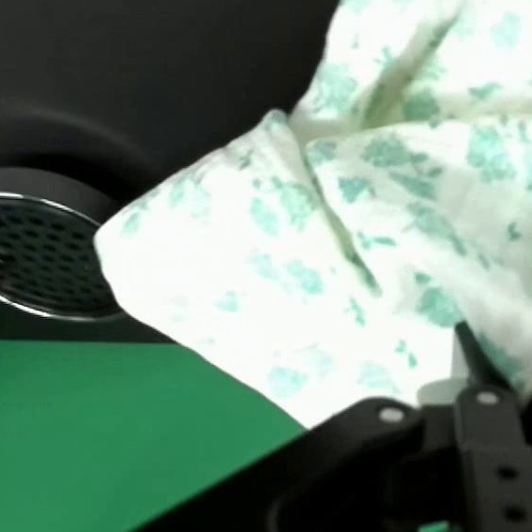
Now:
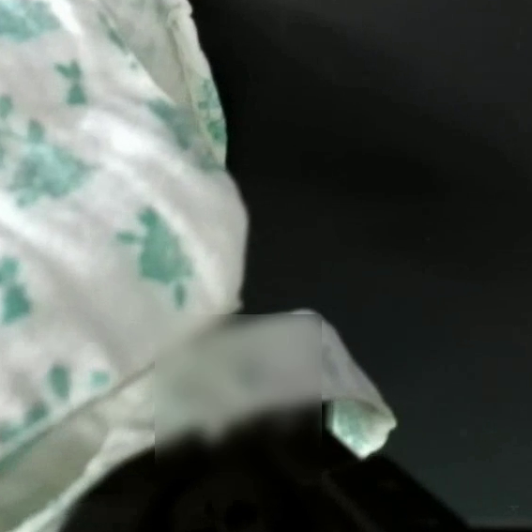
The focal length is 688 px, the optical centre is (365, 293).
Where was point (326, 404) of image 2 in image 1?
on the gripper
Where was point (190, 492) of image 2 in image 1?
on the gripper
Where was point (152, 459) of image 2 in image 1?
on the gripper
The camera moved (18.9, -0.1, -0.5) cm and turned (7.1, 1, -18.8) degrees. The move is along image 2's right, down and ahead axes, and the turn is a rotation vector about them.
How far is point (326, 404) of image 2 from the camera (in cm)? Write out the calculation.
In image 1: it moves with the camera, so can't triangulate
Estimated depth ≈ 13.3 cm
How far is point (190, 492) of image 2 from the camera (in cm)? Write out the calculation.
In image 1: it moves with the camera, so can't triangulate
Estimated depth ≈ 10.8 cm
